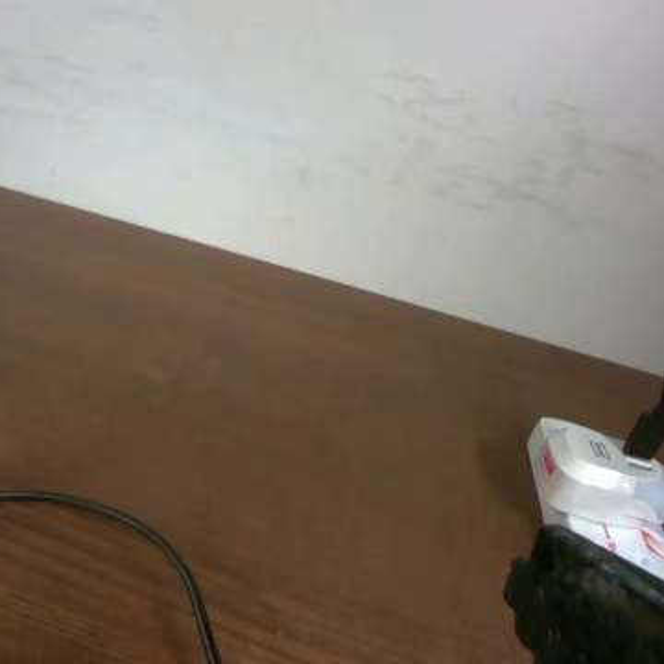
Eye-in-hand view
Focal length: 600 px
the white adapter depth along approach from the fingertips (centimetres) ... 19.1
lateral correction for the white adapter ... right
